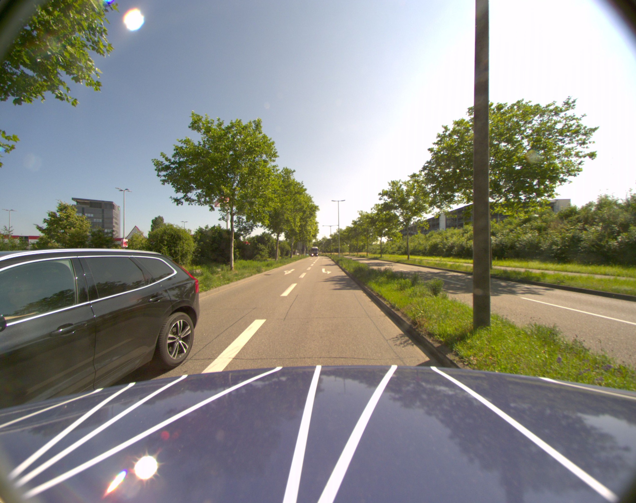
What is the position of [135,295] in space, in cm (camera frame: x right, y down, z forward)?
(-219, 49, 267)

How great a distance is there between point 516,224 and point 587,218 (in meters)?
11.5

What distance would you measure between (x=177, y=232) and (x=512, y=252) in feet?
117

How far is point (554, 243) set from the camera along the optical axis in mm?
21918

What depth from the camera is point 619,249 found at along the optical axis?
55.4 ft

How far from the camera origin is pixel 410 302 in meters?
5.72

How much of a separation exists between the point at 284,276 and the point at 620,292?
1515 cm

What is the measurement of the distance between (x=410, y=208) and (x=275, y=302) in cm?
2660

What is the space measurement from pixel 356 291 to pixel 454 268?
12.4m

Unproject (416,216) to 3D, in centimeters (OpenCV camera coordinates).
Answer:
(1357, -527, 3113)

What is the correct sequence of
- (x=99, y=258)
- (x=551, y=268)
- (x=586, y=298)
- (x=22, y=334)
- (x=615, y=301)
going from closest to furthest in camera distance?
(x=22, y=334)
(x=615, y=301)
(x=586, y=298)
(x=99, y=258)
(x=551, y=268)

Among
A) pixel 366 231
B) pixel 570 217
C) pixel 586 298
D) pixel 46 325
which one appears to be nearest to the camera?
pixel 46 325

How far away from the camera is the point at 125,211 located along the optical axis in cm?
3696

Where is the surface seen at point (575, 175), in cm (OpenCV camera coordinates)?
(1557, -477, 1357)

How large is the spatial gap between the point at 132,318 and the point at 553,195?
21589mm

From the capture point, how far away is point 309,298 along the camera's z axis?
8.10m

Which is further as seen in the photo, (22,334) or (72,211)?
(72,211)

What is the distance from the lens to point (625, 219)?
18.4 meters

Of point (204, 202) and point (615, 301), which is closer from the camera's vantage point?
point (615, 301)

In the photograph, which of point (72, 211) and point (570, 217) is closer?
point (72, 211)

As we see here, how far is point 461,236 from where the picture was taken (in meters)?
42.0

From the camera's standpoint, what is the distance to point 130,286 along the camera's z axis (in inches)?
102

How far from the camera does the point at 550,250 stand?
72.8ft
